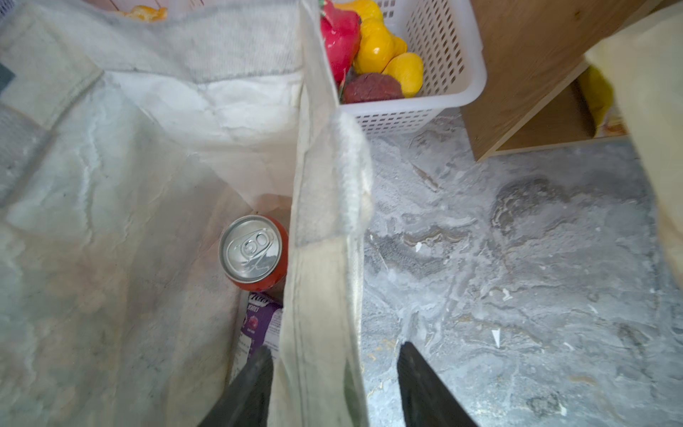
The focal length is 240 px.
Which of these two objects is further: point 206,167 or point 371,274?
point 371,274

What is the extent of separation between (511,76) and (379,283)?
26.7 centimetres

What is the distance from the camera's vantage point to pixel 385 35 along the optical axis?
32.0 centimetres

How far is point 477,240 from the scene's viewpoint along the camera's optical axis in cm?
31.6

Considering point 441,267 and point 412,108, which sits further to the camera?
point 441,267

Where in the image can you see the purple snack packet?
[258, 321]

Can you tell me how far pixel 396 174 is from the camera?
342 mm

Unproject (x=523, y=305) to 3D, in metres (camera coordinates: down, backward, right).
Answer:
(0.098, -0.296, 0.235)

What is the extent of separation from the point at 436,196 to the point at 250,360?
0.311 metres

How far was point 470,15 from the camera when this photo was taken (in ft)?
0.896

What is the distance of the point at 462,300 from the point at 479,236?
8.3 centimetres

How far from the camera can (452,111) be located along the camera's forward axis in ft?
1.198

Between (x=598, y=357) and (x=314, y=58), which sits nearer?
(x=314, y=58)

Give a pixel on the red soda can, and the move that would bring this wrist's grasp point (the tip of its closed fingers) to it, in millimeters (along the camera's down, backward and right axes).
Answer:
(255, 253), offset (-26, -97, -63)

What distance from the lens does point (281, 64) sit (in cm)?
10.6

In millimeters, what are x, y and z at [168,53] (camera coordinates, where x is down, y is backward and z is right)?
(-69, -105, -73)

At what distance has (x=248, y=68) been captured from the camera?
0.109m

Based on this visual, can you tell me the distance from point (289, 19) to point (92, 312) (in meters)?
0.172

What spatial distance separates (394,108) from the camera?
248 mm
